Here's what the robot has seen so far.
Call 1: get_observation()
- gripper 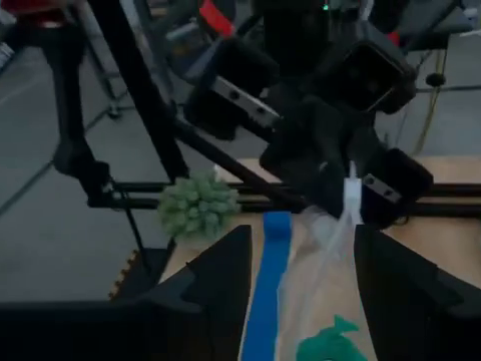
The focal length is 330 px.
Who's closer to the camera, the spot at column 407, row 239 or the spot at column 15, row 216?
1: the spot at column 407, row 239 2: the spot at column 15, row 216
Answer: 1
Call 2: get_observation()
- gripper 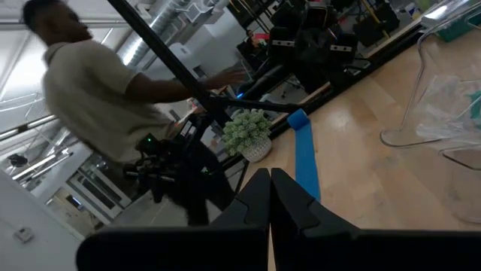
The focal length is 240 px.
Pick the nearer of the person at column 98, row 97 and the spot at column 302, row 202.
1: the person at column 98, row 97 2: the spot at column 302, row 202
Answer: 2
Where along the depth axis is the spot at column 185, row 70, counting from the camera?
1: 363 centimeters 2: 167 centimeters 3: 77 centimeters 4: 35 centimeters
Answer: 3
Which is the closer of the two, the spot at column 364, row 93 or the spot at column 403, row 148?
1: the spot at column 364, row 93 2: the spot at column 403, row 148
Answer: 2
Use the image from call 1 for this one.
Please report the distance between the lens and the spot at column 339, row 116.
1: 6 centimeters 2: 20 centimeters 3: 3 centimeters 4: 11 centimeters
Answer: 2
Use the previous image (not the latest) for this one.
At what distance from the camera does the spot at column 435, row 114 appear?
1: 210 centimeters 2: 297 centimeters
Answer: 1
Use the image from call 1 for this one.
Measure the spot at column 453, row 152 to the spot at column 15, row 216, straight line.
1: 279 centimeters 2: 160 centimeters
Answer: 1
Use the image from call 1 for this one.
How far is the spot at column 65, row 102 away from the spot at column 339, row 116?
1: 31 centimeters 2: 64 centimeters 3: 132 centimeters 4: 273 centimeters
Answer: 2
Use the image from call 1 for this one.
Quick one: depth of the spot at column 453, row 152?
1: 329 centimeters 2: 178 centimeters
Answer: 2
